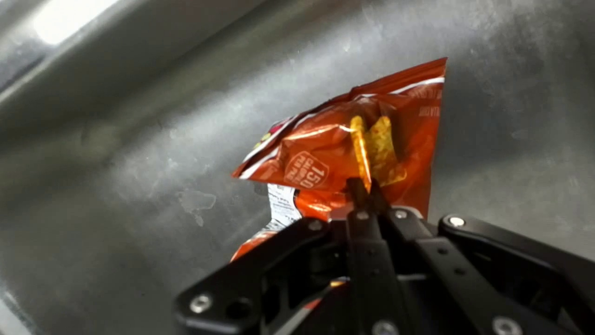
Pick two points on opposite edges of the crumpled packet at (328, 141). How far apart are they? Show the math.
Real size ~ 8.4 cm
Edges: (260, 144), (436, 137)
Apparent size = sqrt((436 - 260)**2 + (144 - 137)**2) = 176 px
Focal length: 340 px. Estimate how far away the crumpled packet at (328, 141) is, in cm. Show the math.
Distance = focal length * real size / apparent size = 340 * 8.4 / 176 = 16.2 cm
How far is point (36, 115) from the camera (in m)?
0.194
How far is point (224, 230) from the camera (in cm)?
31.0
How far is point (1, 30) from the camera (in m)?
0.140
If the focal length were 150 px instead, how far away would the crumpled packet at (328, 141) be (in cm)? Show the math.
Distance = focal length * real size / apparent size = 150 * 8.4 / 176 = 7.2 cm
